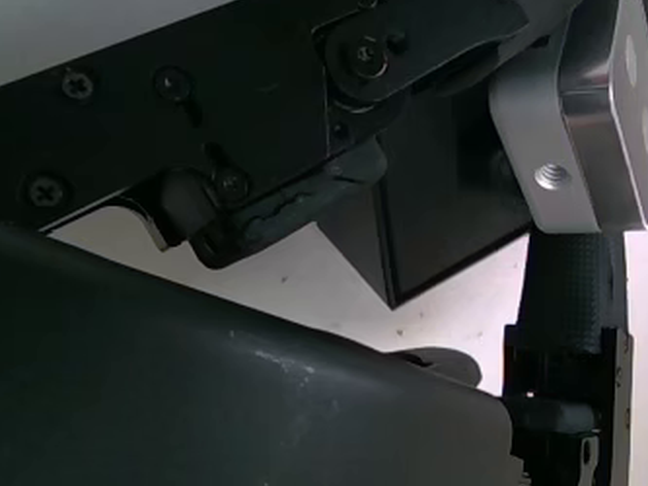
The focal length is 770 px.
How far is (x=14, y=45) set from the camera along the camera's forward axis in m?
0.144

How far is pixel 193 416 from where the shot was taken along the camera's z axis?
64 millimetres

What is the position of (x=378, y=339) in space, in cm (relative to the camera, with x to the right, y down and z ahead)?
(1.9, 3.2, 25.9)

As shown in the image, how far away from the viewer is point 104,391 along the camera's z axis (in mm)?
60

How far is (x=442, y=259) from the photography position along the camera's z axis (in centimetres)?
18.3

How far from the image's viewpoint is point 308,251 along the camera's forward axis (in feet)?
0.701

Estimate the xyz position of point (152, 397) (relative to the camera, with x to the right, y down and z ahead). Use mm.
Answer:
(-13, 12, 62)

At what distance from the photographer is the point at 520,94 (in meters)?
0.128

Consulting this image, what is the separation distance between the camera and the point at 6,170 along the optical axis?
3.00 inches

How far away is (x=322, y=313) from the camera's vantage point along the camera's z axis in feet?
0.770

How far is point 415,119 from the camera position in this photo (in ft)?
0.491

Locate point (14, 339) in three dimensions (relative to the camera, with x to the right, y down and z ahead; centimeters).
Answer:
(-2.0, 0.6, 5.6)
